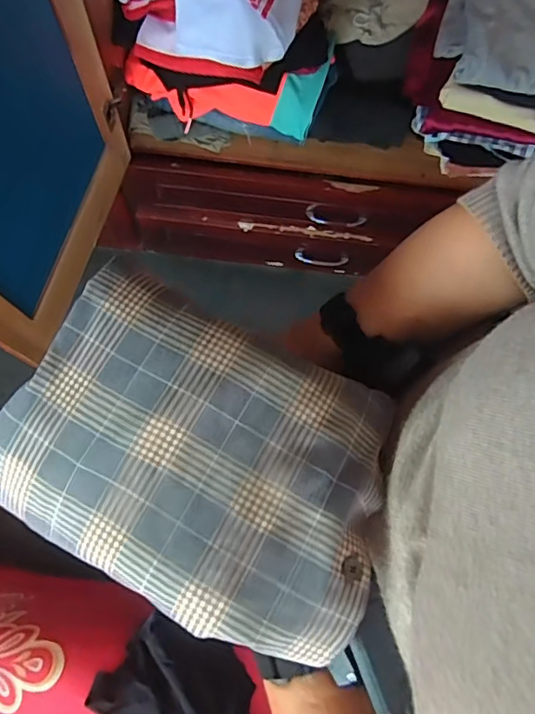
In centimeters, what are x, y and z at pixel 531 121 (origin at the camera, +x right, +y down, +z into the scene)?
(39.6, -35.5, 81.2)

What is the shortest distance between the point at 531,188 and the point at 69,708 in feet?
2.658

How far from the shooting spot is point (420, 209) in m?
1.013

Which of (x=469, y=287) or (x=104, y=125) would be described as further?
(x=104, y=125)

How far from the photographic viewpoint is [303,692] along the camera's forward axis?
0.329 m

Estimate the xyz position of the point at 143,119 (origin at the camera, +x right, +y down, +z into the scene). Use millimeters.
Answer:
(-210, -402, 898)

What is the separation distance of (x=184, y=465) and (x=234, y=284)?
1.159m

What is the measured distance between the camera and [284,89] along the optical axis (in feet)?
2.687

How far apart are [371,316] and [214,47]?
21.63 inches

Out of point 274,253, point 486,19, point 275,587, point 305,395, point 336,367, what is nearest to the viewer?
point 275,587

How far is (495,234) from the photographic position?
36.2cm

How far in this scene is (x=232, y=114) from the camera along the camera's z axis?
85.7 cm

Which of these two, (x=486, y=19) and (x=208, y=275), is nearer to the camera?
(x=486, y=19)

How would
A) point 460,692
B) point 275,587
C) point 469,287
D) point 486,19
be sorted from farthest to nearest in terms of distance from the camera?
1. point 486,19
2. point 469,287
3. point 275,587
4. point 460,692

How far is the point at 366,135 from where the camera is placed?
0.945 m

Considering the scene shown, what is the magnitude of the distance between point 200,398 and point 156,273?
1135 millimetres

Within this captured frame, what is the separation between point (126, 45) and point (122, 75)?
45 mm

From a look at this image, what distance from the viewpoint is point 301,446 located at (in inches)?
12.43

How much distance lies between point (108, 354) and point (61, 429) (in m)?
0.049

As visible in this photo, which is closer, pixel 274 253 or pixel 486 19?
pixel 486 19

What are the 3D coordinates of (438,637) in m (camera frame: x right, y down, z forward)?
(0.072, 0.118, 0.240)

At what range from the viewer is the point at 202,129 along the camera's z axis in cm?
90.7

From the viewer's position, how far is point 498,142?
85.9cm
